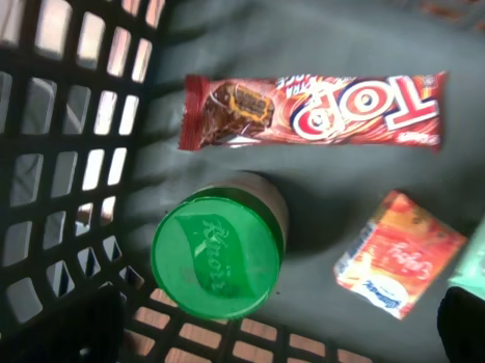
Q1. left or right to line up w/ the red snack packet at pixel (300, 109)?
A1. right

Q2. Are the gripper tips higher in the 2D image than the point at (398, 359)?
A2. yes

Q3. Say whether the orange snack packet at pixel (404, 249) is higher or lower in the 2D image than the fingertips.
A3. higher

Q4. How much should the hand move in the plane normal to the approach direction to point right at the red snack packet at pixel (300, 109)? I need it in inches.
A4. 0.6 inches right, 0.8 inches up

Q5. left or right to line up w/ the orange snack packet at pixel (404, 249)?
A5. right

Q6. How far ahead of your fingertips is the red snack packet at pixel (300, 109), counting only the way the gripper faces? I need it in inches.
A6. 5.7 inches

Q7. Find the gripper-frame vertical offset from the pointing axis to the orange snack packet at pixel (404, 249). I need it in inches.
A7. 2.3 inches down

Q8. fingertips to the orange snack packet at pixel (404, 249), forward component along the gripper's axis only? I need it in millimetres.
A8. 106 millimetres

